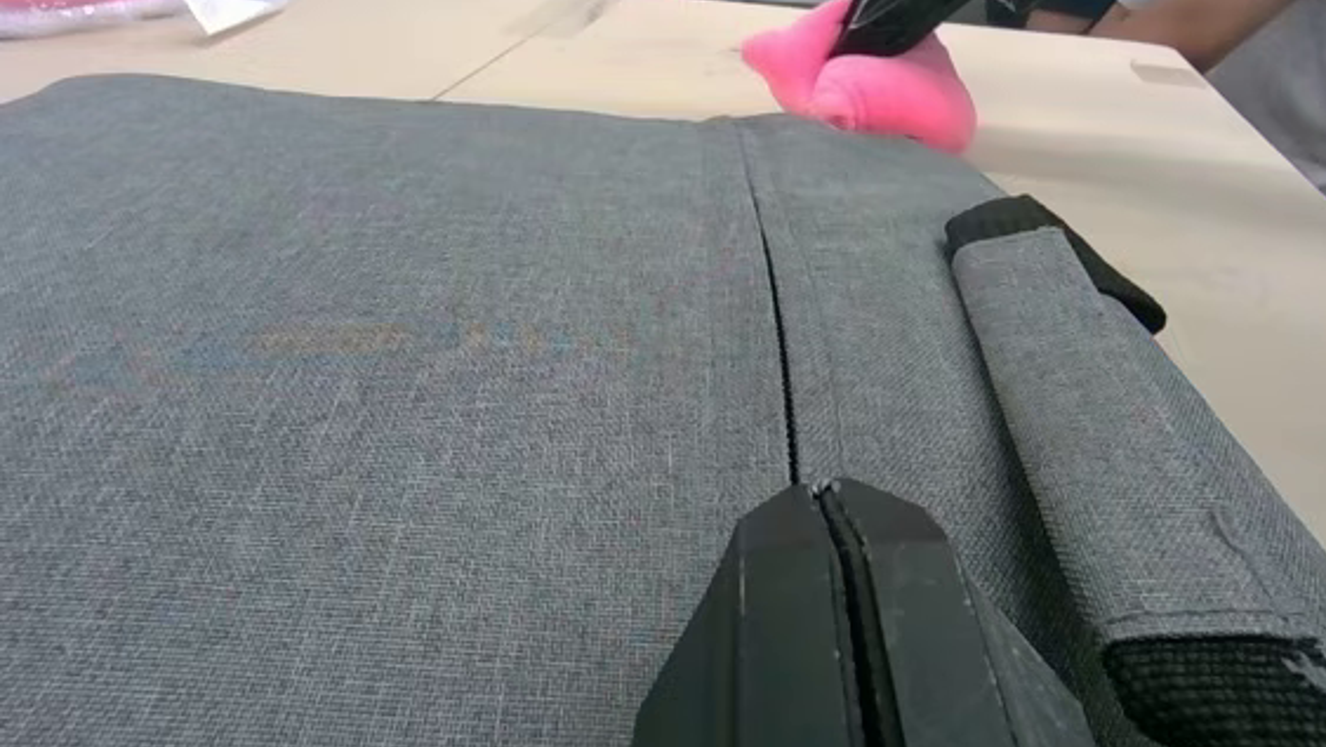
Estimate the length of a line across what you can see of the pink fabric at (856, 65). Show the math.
Real size ≈ 8.4 cm
Edges: (761, 35), (970, 101)
Apparent size = √((970 − 761)² + (101 − 35)²) = 219 px
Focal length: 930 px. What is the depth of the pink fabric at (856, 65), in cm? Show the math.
Depth = focal length × real size ÷ apparent size = 930 × 8.4 ÷ 219 = 35.7 cm
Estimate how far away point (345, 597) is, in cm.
10.4
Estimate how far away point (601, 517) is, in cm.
11.6
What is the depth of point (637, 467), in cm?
12.3
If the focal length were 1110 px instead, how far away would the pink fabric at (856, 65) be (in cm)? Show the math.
Depth = focal length × real size ÷ apparent size = 1110 × 8.4 ÷ 219 = 42.6 cm
